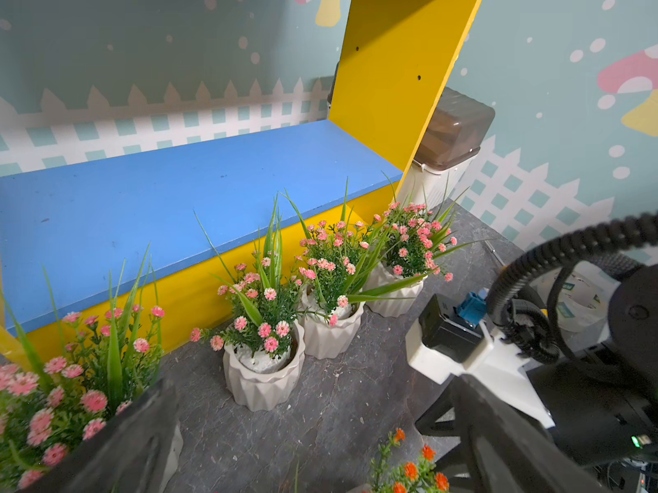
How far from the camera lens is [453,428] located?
26.2 cm

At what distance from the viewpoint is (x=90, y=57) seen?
407 millimetres

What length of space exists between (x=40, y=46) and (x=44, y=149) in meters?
0.151

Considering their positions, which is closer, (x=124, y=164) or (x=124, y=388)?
(x=124, y=388)

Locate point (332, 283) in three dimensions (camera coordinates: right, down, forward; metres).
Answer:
(0.002, 0.036, 0.291)

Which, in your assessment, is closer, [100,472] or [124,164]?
[100,472]

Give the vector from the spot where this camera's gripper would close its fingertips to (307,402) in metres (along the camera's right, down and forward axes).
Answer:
(-0.021, 0.128, 0.241)

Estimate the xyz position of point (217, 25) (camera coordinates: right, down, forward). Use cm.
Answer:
(-21.1, -39.0, 49.6)

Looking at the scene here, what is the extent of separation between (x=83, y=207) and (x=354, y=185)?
1.087 feet

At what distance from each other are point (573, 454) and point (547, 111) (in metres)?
0.598

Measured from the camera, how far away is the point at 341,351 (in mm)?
378

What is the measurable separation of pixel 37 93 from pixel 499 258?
2.852 feet

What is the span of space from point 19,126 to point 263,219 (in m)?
0.442

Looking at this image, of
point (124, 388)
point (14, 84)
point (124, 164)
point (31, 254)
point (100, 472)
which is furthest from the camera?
point (14, 84)

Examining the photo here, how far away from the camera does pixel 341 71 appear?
0.494 meters

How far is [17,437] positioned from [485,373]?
0.881 feet

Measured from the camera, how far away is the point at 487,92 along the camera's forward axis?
0.624 metres

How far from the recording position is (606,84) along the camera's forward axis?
19.50 inches

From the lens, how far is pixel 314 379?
356 mm

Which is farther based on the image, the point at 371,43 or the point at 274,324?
the point at 371,43

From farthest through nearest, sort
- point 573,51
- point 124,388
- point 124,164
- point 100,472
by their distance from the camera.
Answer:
point 573,51 → point 124,164 → point 124,388 → point 100,472

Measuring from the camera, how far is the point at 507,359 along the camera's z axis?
0.628 feet

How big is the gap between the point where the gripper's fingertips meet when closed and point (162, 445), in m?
0.049

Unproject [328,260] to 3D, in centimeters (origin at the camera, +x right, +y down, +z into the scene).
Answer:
(-0.1, 1.3, 28.8)

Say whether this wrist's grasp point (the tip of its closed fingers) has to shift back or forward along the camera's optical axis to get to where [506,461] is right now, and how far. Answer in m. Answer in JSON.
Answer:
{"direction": "back", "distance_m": 0.021}

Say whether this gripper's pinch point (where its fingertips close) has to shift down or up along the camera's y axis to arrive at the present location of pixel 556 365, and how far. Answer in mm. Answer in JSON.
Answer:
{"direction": "down", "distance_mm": 24}

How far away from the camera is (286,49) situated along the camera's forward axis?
0.613 m
